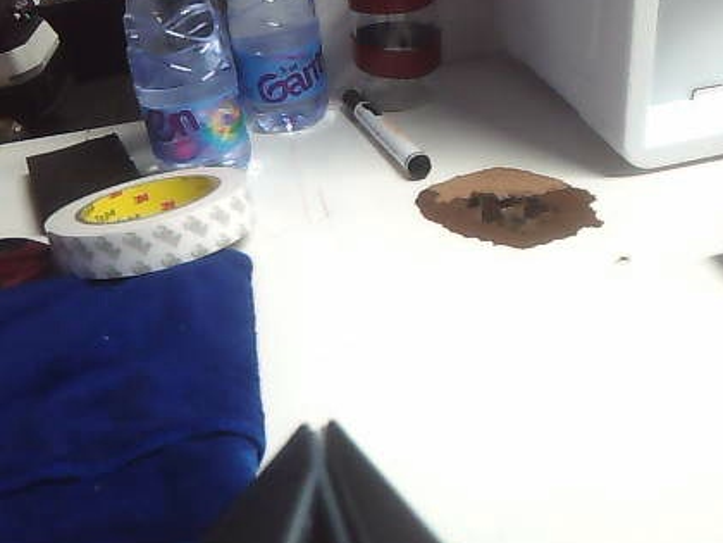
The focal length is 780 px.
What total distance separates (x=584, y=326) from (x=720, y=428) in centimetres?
7.4

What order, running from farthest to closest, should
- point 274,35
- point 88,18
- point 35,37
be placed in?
point 88,18 > point 35,37 > point 274,35

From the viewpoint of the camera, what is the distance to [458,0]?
25.43 inches

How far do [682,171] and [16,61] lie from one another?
2415 millimetres

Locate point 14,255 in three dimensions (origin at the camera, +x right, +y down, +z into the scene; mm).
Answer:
(-212, -9, 468)

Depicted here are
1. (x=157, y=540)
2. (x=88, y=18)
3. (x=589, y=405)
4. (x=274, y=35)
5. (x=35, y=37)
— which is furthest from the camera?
(x=88, y=18)

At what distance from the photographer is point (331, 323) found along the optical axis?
15.32 inches

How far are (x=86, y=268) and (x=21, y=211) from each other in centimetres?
15.8

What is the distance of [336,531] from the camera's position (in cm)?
7.6

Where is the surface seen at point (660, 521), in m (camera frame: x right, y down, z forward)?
(0.102, 0.085, 0.277)

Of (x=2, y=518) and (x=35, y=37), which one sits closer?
(x=2, y=518)

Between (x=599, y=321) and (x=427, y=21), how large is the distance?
0.314 meters

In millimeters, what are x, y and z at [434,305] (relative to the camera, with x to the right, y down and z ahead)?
(36, 17, 390)

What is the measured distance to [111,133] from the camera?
24.91 inches

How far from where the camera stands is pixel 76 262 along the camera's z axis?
0.427 metres

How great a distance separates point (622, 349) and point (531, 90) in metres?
0.306

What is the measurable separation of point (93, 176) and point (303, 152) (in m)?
0.154

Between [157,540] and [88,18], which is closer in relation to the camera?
[157,540]

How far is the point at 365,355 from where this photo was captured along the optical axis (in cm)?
36.6

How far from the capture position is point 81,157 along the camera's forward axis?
23.21 inches

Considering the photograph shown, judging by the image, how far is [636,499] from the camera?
28.5 centimetres

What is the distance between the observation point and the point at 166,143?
527mm

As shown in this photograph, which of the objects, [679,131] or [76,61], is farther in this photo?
[76,61]
